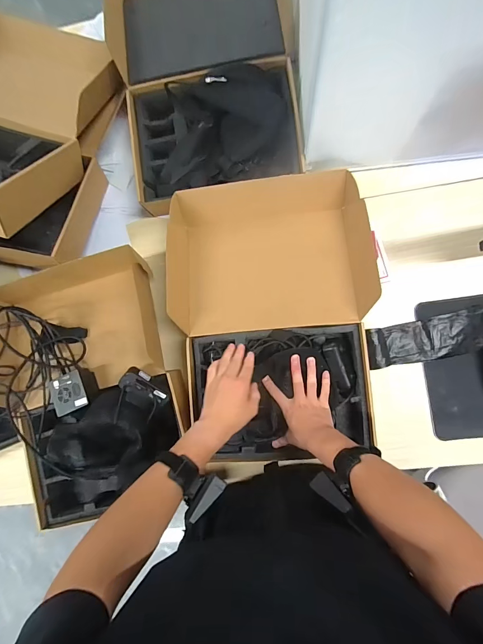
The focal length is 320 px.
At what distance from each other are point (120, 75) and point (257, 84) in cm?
29.7

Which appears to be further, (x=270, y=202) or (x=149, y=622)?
(x=270, y=202)

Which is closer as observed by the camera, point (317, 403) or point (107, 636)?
point (107, 636)

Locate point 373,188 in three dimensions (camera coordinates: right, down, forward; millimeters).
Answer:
(392, -395, 946)

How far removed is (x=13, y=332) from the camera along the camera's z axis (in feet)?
2.507

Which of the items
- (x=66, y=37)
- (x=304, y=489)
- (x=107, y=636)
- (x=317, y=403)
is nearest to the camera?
(x=107, y=636)

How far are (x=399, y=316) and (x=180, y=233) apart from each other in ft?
1.656

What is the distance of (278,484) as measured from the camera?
541 millimetres

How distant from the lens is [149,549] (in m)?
0.389

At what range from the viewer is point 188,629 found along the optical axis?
0.856 ft

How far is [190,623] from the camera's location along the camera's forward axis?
0.267 m

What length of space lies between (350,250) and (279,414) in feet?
1.194

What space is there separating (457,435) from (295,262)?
48.7 centimetres

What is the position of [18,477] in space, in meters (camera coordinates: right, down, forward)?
(-0.587, 0.410, 0.838)

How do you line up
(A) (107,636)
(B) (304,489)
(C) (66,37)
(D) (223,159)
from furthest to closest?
(C) (66,37) > (D) (223,159) > (B) (304,489) > (A) (107,636)

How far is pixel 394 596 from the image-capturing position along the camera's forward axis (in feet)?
0.917

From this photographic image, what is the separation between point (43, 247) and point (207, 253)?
39.5cm

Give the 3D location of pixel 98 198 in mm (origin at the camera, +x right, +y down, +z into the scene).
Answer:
(-341, -295, 761)

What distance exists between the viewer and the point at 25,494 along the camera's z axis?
2.764ft

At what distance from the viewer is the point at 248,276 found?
728 millimetres

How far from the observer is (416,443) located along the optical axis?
975 mm

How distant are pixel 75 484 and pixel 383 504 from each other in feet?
2.331

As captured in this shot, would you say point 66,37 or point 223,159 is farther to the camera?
point 66,37
